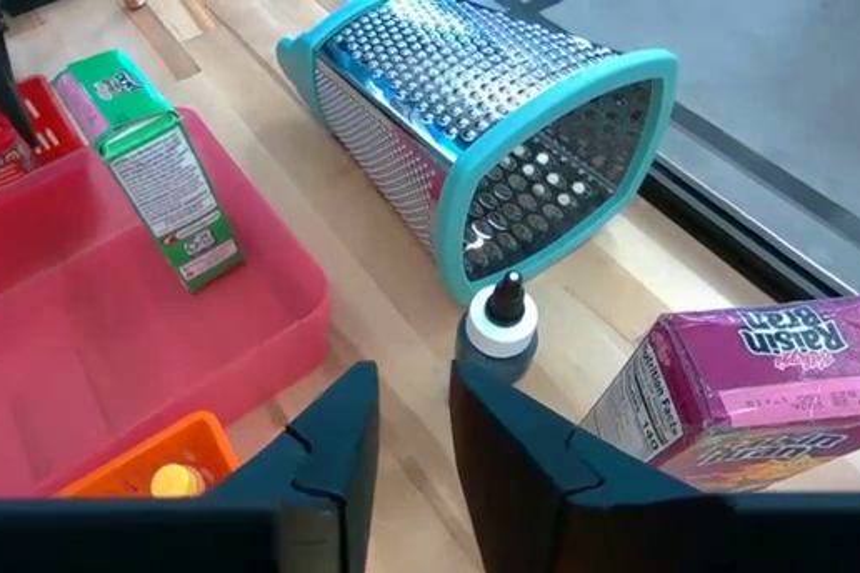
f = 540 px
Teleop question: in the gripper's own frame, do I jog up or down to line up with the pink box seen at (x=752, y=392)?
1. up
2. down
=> 2
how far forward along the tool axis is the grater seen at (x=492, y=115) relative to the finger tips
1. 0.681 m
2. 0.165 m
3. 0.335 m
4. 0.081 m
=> 2
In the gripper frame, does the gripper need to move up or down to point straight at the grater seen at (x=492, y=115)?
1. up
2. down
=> 1
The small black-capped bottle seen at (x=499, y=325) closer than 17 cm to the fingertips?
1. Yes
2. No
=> 1
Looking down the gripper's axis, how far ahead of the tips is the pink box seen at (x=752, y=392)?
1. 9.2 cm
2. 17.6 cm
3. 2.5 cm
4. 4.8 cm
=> 4
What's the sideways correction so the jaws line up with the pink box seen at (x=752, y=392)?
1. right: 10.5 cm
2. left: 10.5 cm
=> 1
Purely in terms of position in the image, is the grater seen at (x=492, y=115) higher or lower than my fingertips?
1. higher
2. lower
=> 1
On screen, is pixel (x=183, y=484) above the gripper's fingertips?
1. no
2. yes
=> 1
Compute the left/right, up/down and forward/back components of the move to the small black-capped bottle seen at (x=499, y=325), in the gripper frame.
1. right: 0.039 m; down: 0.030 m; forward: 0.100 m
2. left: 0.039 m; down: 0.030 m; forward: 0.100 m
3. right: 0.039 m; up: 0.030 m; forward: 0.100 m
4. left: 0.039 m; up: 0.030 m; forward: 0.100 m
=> 1
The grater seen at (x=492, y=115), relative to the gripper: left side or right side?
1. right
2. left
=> 1
